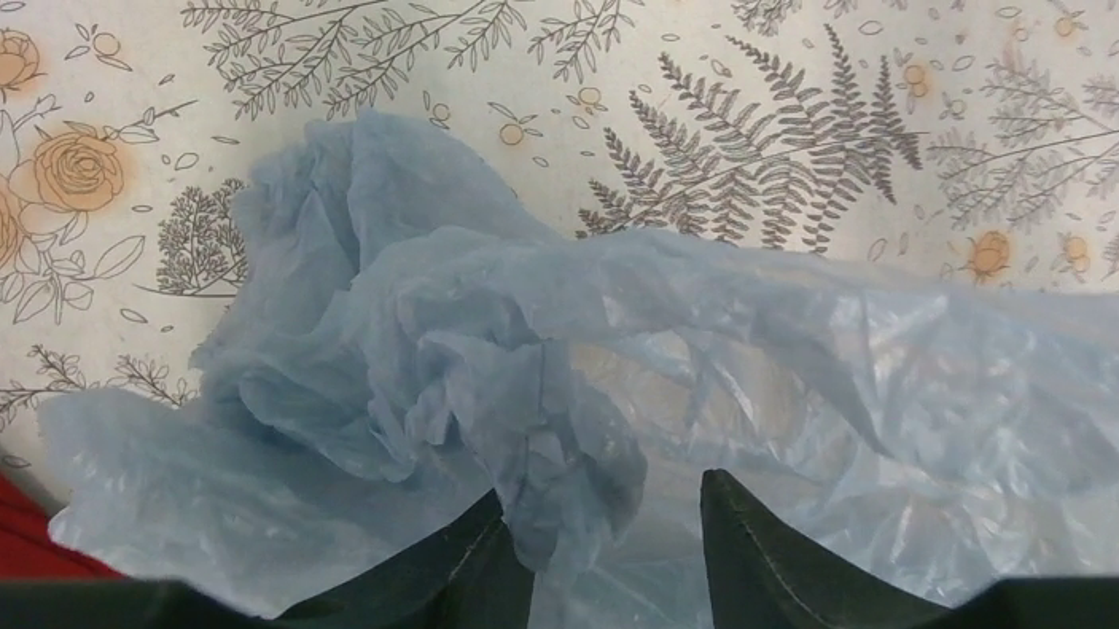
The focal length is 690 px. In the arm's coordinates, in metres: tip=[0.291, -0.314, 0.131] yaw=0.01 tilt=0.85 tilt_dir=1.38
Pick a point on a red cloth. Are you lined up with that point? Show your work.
Red cloth: at (3, 548)
Going straight down, the gripper lands at: (561, 423)
Offset right in the picture: about -0.176 m
Offset up in the picture: about -0.033 m
Picture right, in the arm's axes = (cos(yaw), sin(yaw)) = (cos(0.01), sin(0.01)) = (1.000, 0.010)
Picture up, in the arm's axes = (-sin(yaw), cos(yaw)) = (-0.010, 1.000)
Move = offset right * picture right + offset up * picture up = -0.176 * (1.000, 0.010) + (-0.033) * (-0.010, 1.000) = (-0.176, -0.035) m
Goal = tip + move = (0.291, -0.314) + (-0.176, -0.035) = (0.115, -0.349) m
Distance to move = sqrt((-0.176)^2 + (-0.035)^2) = 0.179 m
Lined up (within 0.02 m)? 0.179 >= 0.02, so no
